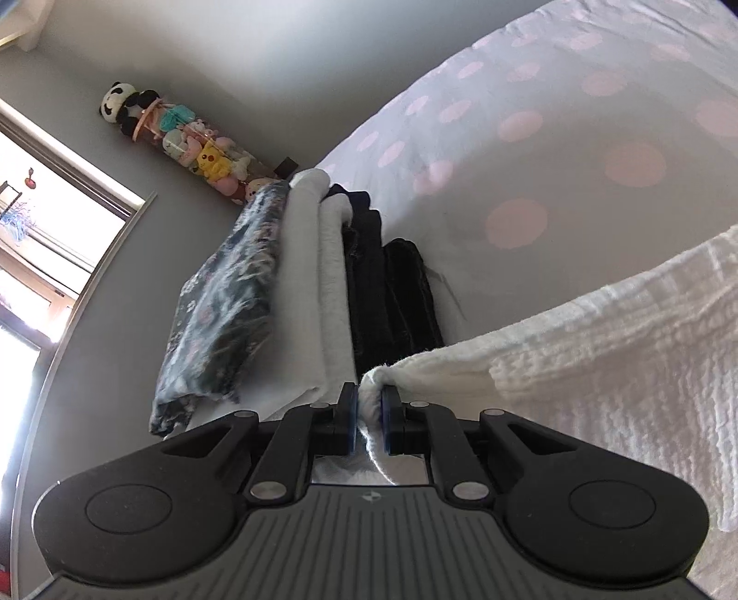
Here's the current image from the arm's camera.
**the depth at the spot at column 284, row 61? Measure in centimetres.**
Close to 127.4 cm.

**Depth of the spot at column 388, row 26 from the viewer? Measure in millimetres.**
I'd estimate 1144 mm.

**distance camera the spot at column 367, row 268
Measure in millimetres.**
It's 322 mm away.

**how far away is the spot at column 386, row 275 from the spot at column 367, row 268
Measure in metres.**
Approximately 0.024 m.

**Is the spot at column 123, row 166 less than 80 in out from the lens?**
Yes.

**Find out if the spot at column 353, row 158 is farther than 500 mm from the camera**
Yes.

